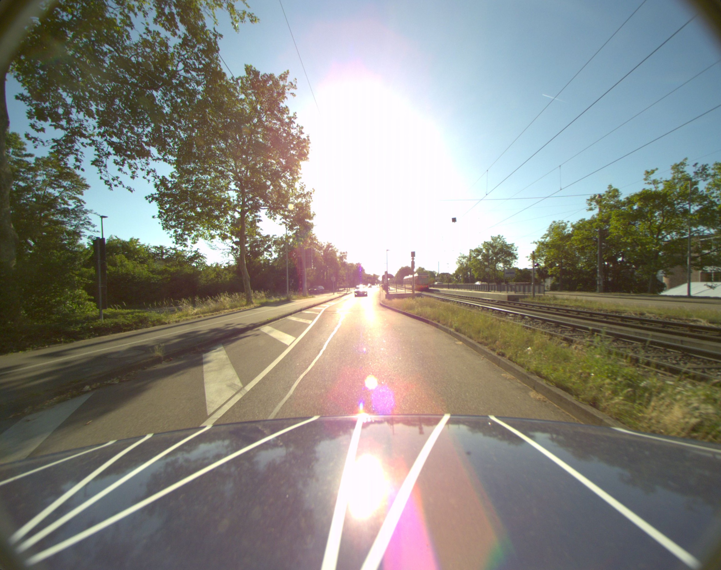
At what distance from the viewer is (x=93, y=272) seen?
8.13 m

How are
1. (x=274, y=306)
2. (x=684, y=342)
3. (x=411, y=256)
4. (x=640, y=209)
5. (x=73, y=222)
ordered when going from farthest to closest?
(x=640, y=209) → (x=274, y=306) → (x=411, y=256) → (x=73, y=222) → (x=684, y=342)

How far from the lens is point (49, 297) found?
25.2 ft

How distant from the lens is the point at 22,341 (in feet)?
20.2

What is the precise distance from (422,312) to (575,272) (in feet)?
147

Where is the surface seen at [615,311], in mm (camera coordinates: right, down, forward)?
(10996, 1009, 10978)

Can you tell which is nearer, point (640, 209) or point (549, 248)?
point (640, 209)

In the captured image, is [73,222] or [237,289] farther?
[237,289]

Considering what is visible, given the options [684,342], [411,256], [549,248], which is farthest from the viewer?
[549,248]

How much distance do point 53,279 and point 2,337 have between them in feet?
5.90

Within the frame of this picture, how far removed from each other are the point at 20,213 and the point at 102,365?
592 cm

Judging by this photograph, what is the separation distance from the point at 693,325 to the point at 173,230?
25899mm

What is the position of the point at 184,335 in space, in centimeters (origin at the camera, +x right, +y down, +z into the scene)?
(-610, 164, 872)

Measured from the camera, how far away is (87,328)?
766cm

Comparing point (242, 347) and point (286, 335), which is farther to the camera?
point (286, 335)

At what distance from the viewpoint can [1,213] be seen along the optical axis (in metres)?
6.27

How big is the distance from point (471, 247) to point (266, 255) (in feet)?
159

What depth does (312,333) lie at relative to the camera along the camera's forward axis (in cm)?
910

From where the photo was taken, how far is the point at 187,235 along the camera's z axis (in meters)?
16.6

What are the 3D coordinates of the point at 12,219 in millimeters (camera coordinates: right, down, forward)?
(-9931, -1930, 7200)

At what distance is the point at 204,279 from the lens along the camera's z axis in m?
33.9

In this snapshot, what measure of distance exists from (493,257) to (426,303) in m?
49.8

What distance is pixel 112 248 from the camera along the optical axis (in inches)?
1179
